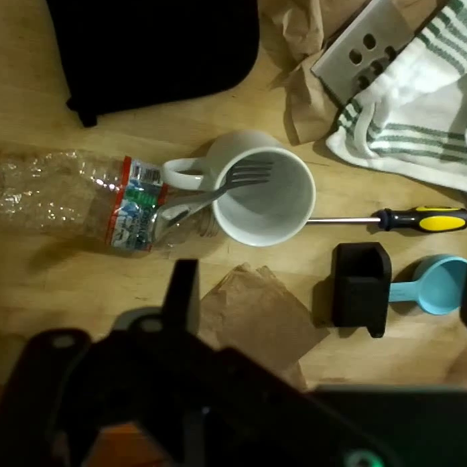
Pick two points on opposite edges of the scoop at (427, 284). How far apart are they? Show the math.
Real size ≈ 6.1 cm
Opposite edges: (422, 309), (434, 255)
Apparent size = sqrt((434 - 422)^2 + (309 - 255)^2) = 55 px
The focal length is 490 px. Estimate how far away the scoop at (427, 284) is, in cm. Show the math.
Depth = focal length * real size / apparent size = 490 * 6.1 / 55 = 54.3 cm
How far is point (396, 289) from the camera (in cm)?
52.0
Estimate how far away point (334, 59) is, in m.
0.424
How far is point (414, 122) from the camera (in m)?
0.473
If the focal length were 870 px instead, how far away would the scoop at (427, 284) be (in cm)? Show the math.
Depth = focal length * real size / apparent size = 870 * 6.1 / 55 = 96.5 cm
